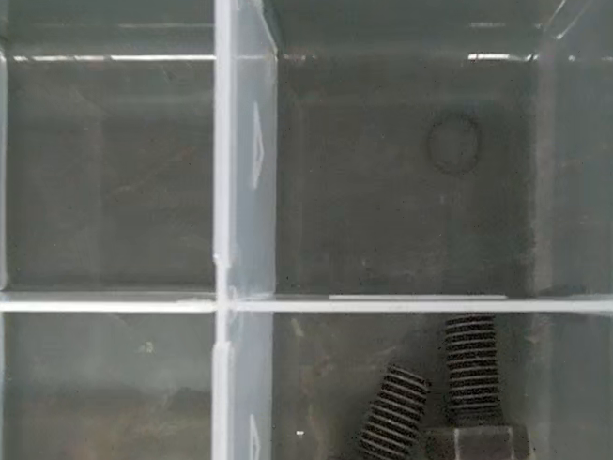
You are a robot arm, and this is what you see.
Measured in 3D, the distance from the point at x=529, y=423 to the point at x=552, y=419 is 0.006 m.
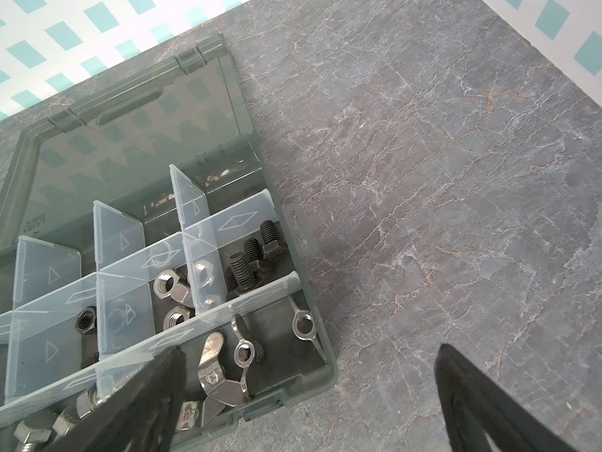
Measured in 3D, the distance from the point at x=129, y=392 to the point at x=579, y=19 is 0.447 m.
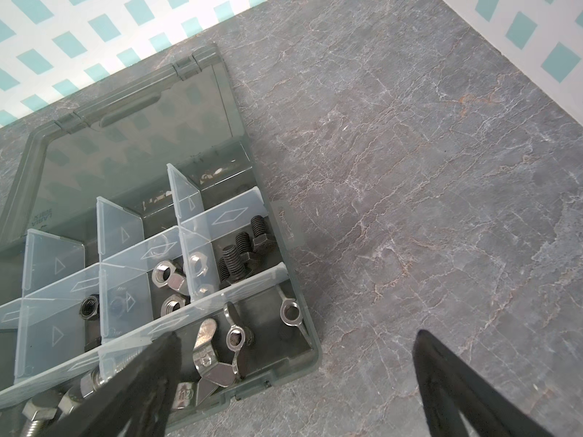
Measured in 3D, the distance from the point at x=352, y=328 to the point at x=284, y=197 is 0.134 m.
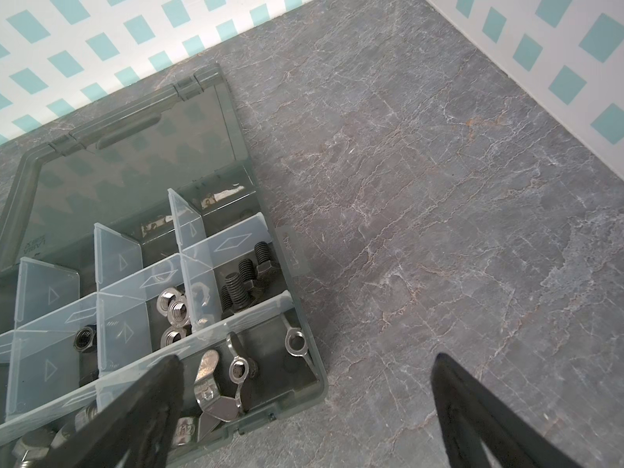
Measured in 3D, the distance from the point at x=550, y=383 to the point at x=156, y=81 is 0.554 m.
